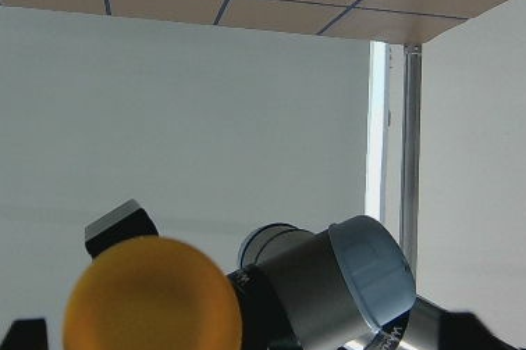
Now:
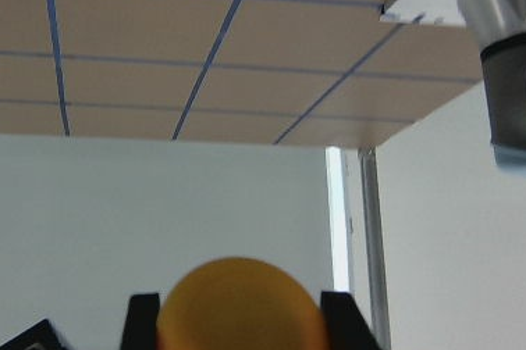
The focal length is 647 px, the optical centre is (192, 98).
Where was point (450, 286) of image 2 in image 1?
[482, 184]
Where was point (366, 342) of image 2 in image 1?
on the gripper
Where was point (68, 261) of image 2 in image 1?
[107, 136]
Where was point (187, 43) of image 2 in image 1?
out of view
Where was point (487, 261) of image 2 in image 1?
[523, 163]
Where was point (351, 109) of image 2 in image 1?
[401, 3]
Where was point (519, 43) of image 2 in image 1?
out of view
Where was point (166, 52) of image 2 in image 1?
out of view
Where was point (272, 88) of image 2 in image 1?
out of view
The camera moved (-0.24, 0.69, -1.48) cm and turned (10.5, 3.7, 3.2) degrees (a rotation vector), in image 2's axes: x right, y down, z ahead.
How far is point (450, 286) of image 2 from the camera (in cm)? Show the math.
In image 1: (482, 184)
Lens distortion: small
With the camera's turn undone = (482, 184) rotated by (-10.5, -3.7, -3.2) degrees = (451, 289)
Disparity in y = 289 − 286 = 3 px, too small to triangulate
Depth by eye ≈ 260.0 cm
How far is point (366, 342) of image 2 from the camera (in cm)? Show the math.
In image 1: it moves with the camera, so can't triangulate
Depth by eye ≈ 13.0 cm
